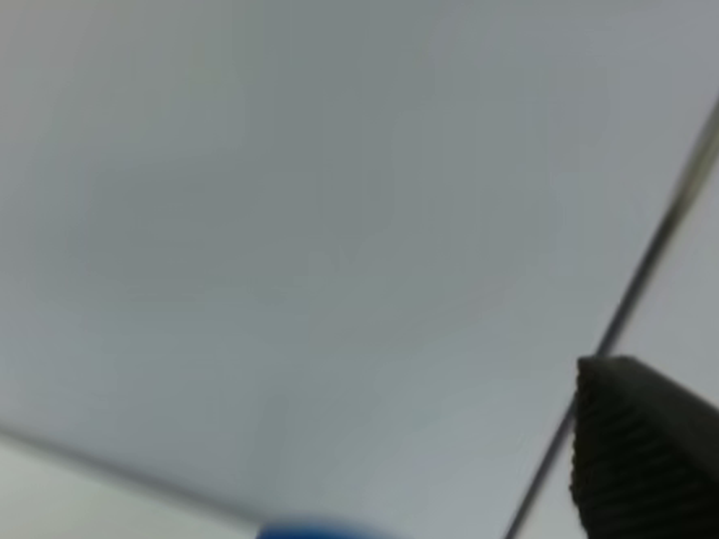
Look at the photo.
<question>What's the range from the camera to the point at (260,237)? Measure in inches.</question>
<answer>Approx. 16.8 in.</answer>
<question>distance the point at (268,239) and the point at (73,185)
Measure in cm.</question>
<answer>Approx. 8.9 cm.</answer>
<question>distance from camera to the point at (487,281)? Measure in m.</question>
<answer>Approx. 0.419 m.</answer>
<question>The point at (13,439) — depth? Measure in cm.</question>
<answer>Approx. 55.3 cm.</answer>
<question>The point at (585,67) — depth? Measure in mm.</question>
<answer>Approx. 349 mm.</answer>
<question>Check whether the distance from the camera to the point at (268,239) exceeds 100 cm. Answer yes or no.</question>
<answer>No.</answer>
